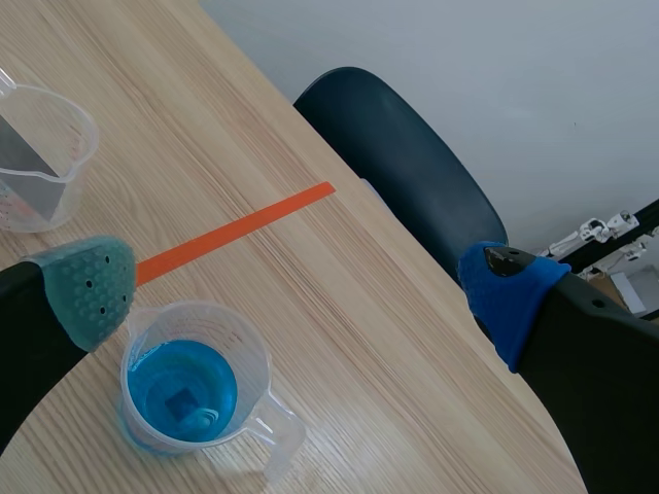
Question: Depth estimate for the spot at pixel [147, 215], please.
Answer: roughly 39.2 centimetres

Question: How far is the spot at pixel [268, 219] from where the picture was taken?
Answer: roughly 46.8 centimetres

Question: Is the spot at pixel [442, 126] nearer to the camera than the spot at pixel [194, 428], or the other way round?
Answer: the spot at pixel [194, 428]

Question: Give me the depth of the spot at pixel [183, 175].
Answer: roughly 44.2 centimetres

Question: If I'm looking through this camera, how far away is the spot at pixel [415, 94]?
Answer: roughly 122.0 centimetres

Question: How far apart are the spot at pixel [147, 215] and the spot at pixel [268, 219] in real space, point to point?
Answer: roughly 13.0 centimetres

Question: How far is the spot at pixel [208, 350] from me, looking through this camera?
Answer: roughly 31.0 centimetres

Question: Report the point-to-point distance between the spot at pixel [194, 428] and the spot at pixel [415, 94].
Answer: roughly 115.1 centimetres

